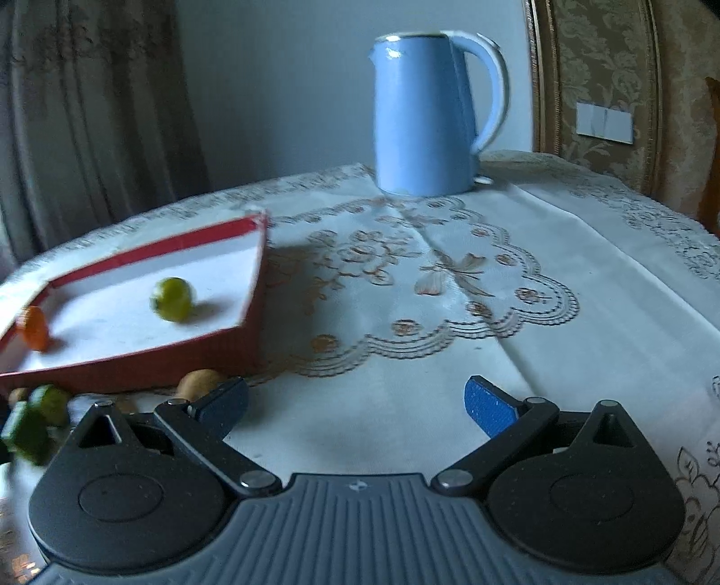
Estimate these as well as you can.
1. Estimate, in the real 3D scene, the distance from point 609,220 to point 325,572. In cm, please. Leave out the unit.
45.0
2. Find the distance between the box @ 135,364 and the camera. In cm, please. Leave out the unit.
16.4
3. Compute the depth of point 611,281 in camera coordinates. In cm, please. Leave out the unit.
22.8
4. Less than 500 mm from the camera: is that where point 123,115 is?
No.
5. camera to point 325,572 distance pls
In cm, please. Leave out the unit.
3.6
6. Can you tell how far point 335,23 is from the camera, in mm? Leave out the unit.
817
